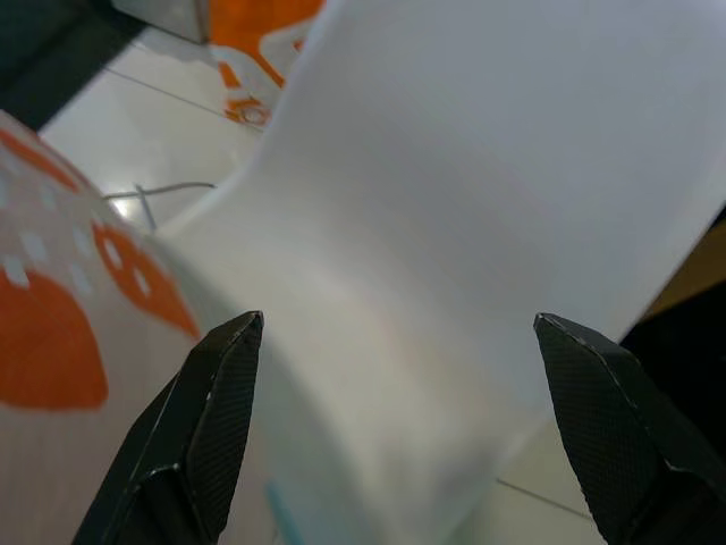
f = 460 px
Tell me if the surface at <272, 127> is beyond 1200 millimetres from the camera. Answer yes or no.
no
Estimate how far from the lens the surface at <543, 48> is. Tell me briefly.
Looks like 298 millimetres.
closer to camera: the surface at <236, 416> or the surface at <589, 165>? Answer in a sentence.
The surface at <236, 416> is closer.
Quick one: depth of the surface at <222, 385>? Tell me briefly.
About 84 millimetres from the camera.
